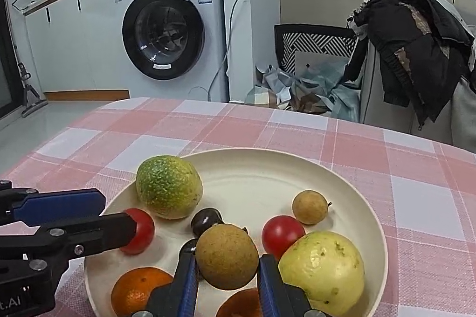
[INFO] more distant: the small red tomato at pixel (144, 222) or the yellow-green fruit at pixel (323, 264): small red tomato
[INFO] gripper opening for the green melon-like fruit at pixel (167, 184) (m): 0.048
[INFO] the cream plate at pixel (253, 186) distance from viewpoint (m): 0.236
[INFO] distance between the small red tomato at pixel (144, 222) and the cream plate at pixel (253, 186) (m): 0.096
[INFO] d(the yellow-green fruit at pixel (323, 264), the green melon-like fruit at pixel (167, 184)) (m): 0.116
